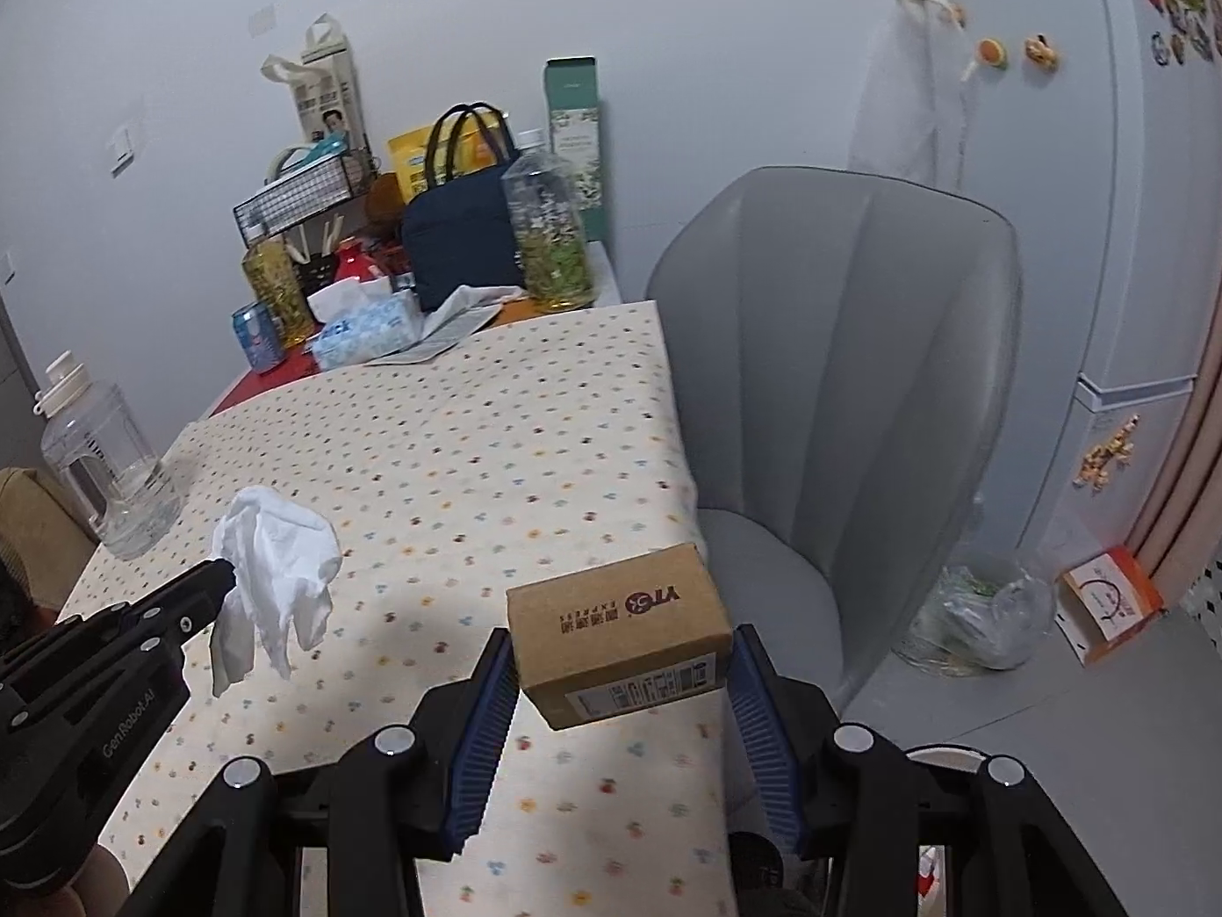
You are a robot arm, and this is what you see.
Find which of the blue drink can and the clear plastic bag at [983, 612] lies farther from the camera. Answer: the clear plastic bag
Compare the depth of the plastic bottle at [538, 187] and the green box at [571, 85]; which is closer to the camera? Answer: the plastic bottle
